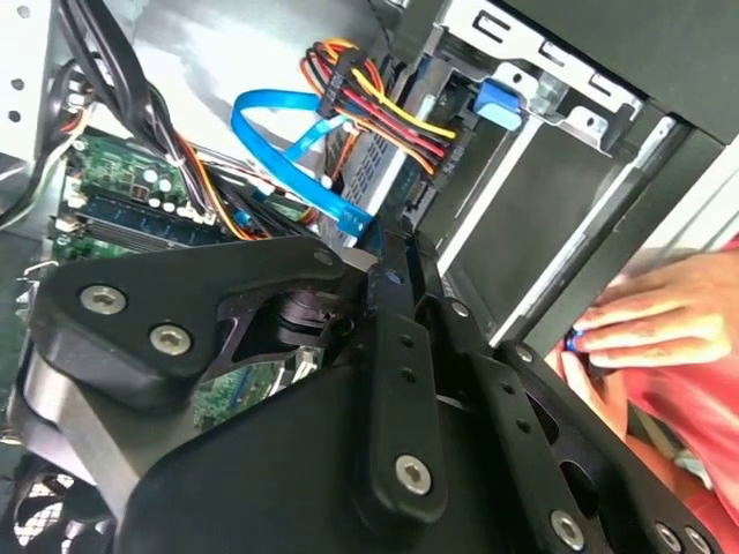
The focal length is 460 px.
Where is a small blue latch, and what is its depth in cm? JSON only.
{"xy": [497, 104], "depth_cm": 15.8}
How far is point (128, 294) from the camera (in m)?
0.073
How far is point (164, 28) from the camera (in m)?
0.267
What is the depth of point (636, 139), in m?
0.165
